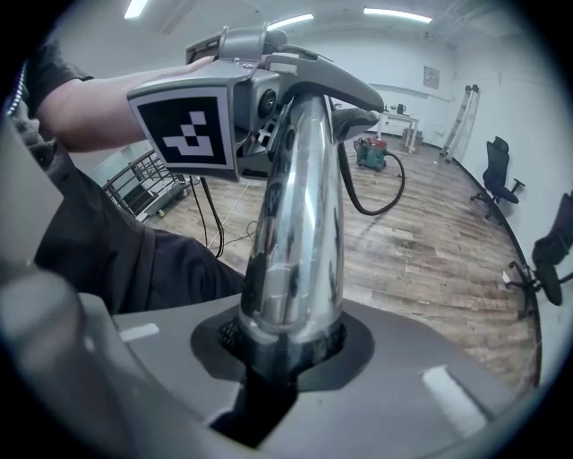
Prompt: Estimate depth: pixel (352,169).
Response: Somewhere near 180 centimeters.

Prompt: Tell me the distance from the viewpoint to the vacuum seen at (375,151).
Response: Around 154 centimeters.

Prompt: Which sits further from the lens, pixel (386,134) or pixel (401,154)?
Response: I'd go with pixel (386,134).

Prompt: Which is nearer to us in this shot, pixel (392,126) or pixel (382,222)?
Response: Pixel (382,222) sits closer.

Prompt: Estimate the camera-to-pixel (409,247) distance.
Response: About 87 centimeters from the camera.

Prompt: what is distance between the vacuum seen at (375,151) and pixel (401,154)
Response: Close to 130 centimeters.

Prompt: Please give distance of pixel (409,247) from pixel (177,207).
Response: My estimate is 305 centimeters.

